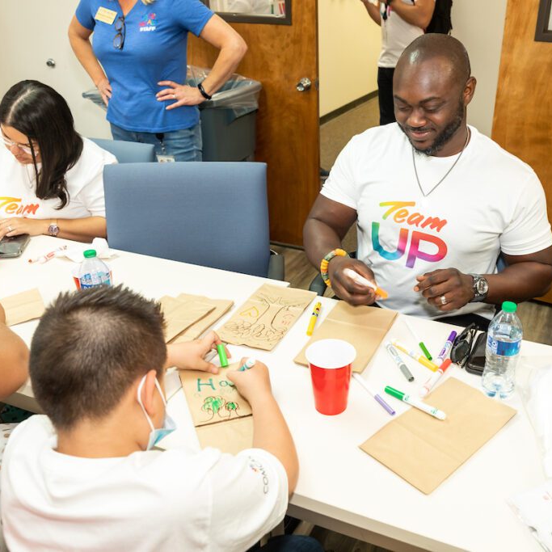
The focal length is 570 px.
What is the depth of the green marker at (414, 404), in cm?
118.4
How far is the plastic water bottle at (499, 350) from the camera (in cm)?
125.6
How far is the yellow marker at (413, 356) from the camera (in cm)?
133.1
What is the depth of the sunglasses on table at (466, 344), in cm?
132.6
